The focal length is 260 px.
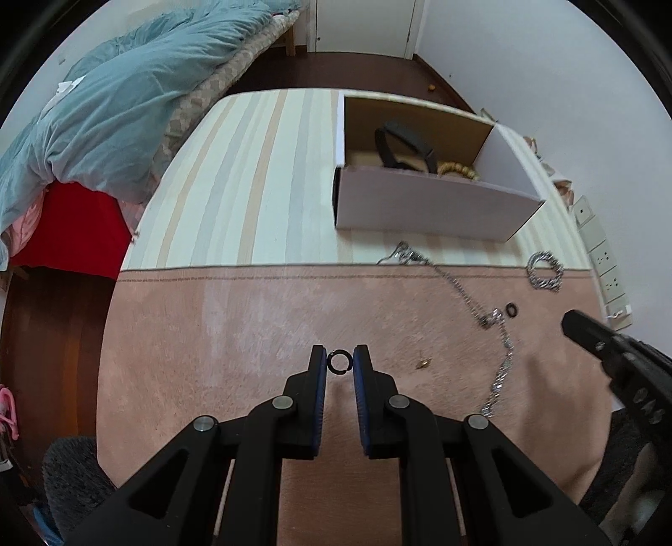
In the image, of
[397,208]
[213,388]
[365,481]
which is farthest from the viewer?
[397,208]

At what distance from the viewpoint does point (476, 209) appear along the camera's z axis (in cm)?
18.4

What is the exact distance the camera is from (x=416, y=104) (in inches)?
8.06

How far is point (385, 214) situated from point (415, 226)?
32 mm

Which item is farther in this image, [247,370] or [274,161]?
[274,161]

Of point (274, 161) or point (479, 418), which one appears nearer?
point (479, 418)

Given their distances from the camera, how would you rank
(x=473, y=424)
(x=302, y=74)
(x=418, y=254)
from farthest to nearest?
(x=302, y=74)
(x=418, y=254)
(x=473, y=424)

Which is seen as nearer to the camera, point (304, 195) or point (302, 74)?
point (304, 195)

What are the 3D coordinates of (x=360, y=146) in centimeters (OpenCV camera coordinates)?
(2.5, -15.5, 25.8)

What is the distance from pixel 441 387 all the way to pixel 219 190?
0.271m

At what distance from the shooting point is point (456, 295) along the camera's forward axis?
0.199 metres

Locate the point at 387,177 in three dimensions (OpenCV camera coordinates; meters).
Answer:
(0.033, -0.072, 0.160)

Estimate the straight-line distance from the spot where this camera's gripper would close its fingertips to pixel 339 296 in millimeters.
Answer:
69

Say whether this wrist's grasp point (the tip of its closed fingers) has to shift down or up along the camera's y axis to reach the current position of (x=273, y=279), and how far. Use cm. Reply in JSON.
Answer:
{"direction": "up", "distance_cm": 3.9}

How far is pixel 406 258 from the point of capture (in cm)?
21.0

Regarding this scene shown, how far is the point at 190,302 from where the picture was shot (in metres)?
0.184

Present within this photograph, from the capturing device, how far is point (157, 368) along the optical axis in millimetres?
160

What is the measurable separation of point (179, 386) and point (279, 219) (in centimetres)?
16.3

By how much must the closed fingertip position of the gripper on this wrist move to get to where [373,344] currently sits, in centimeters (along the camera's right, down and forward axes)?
(2.6, 0.8, 5.0)

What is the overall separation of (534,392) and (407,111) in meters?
0.297

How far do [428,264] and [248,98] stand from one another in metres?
0.381

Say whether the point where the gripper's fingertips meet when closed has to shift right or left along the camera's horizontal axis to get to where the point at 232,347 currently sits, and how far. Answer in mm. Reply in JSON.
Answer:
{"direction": "left", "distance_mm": 76}

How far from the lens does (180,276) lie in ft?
0.633

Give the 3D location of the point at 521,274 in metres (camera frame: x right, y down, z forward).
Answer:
(0.186, -0.010, 0.213)

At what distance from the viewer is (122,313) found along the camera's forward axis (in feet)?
0.573

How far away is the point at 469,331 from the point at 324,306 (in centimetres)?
11.9

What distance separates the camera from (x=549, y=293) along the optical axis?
20.6 centimetres
